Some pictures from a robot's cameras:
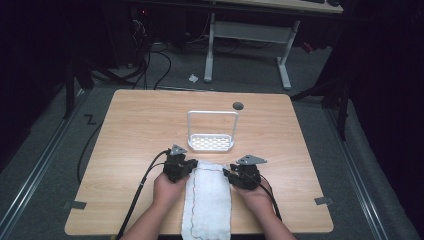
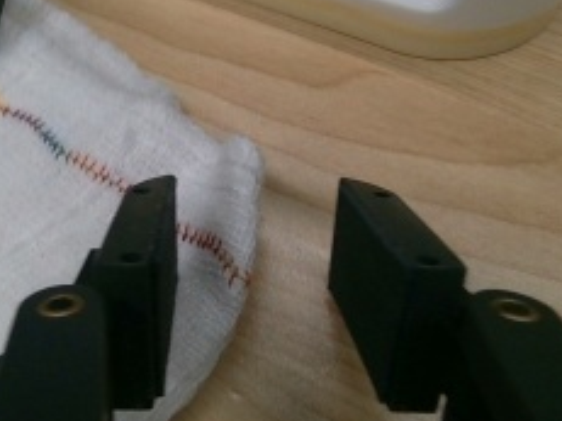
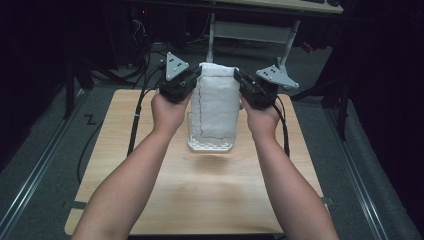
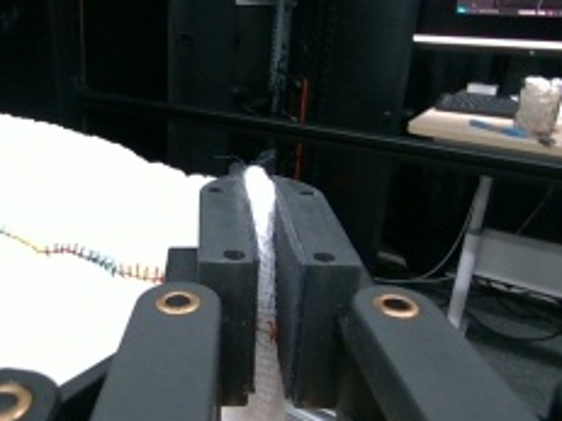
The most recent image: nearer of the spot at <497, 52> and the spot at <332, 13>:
spot at <497, 52>
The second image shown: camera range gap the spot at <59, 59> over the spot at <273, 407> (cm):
4.1
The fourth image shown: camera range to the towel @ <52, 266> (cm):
12.0
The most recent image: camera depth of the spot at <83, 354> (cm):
10.6
